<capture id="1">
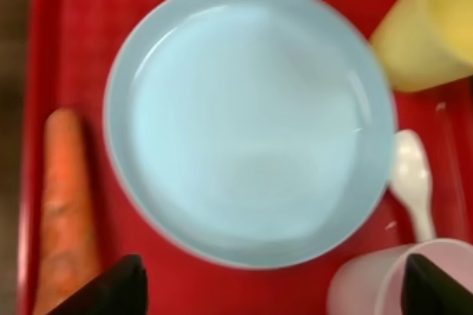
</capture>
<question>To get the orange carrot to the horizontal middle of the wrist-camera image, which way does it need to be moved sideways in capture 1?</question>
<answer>right</answer>
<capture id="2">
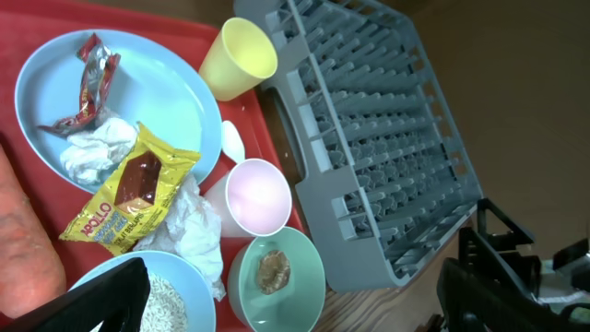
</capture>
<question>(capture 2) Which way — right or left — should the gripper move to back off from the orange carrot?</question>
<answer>right</answer>
